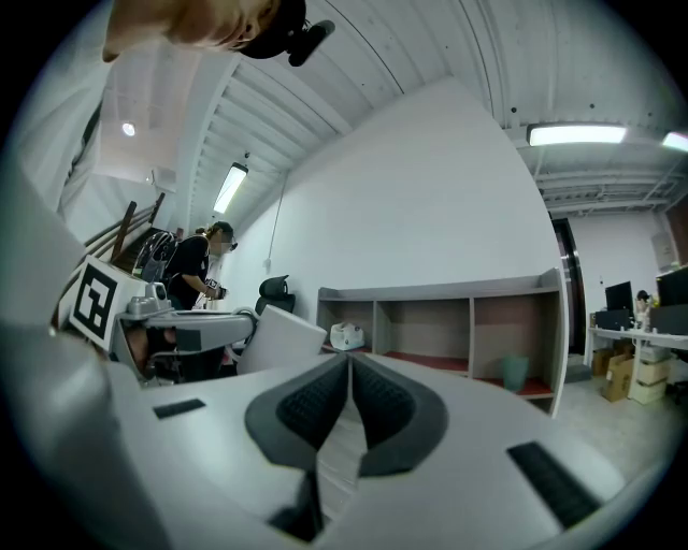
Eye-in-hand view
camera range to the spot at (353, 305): 30.4in.
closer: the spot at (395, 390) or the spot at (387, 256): The spot at (395, 390).
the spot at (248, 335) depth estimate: 6.0in.
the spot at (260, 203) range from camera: 90.4in.
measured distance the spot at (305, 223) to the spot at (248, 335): 46.8in.
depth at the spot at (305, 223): 48.3in.
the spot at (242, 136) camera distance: 50.8in.
